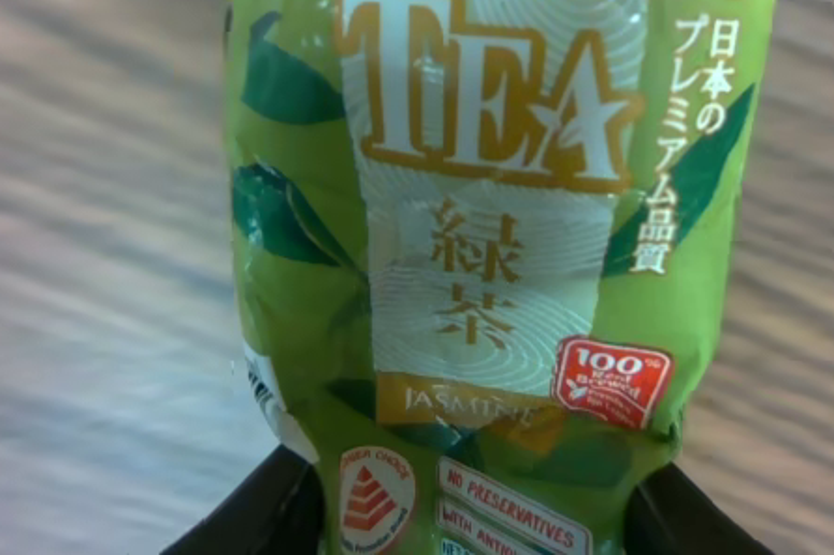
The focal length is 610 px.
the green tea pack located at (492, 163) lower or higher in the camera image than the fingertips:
higher
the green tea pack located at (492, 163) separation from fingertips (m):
0.052
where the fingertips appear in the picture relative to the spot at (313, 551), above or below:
above
